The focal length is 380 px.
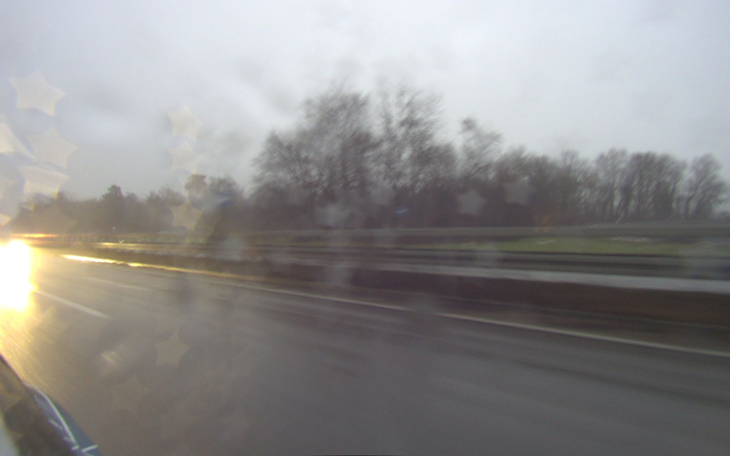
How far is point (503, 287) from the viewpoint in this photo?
7521mm

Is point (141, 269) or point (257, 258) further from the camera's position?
point (141, 269)

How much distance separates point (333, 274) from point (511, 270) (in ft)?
15.2

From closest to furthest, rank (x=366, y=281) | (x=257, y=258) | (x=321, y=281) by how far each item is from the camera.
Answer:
(x=366, y=281)
(x=321, y=281)
(x=257, y=258)

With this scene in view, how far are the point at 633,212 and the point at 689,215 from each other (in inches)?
28.6

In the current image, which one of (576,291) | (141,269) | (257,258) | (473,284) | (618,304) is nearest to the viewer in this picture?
(618,304)

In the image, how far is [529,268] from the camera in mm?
7368

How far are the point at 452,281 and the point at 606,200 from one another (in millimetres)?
3319

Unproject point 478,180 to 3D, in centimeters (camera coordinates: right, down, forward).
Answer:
(264, -100, 840)

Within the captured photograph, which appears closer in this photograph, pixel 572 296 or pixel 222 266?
pixel 572 296

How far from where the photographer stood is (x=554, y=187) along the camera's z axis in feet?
24.3

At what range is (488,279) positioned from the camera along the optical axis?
807cm

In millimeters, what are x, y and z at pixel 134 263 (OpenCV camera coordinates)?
(-10039, 1622, 16929)

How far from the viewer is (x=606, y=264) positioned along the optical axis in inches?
262

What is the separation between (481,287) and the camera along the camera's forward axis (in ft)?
25.8

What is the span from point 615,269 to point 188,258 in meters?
16.5

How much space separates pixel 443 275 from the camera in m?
9.16

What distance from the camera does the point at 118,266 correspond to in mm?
17422

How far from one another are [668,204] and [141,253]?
21.3 metres

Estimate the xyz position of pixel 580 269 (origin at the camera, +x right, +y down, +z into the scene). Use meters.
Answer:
(3.97, 0.75, 6.82)

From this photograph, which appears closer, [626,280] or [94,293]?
[626,280]

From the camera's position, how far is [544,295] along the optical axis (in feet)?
22.7

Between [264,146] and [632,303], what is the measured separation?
6.34m
